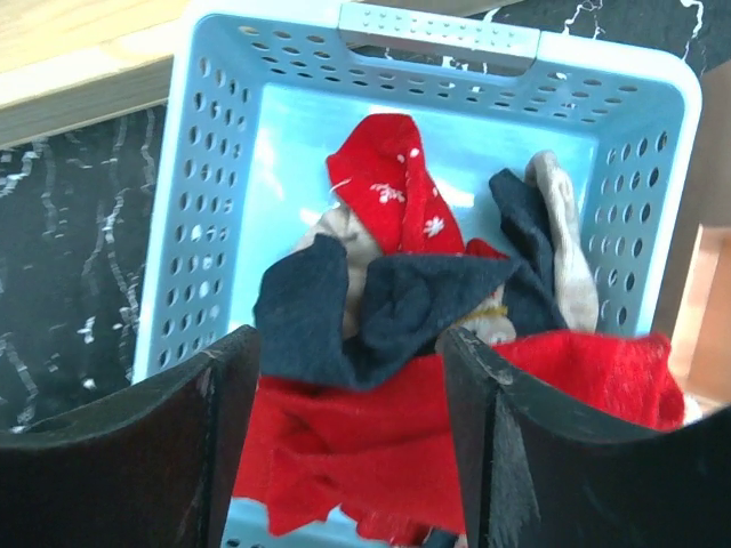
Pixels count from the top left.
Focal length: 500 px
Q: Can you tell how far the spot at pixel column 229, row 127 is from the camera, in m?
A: It's about 0.250 m away.
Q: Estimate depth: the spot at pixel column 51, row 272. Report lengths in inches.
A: 12.2 in from the camera.
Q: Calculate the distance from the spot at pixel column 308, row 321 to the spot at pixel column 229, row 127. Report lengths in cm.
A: Approximately 10.9 cm.
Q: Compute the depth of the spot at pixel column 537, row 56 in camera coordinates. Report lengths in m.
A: I'd say 0.191 m.
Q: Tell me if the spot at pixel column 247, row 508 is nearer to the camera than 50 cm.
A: yes
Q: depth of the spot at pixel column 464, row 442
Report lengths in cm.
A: It's 11.1 cm away.
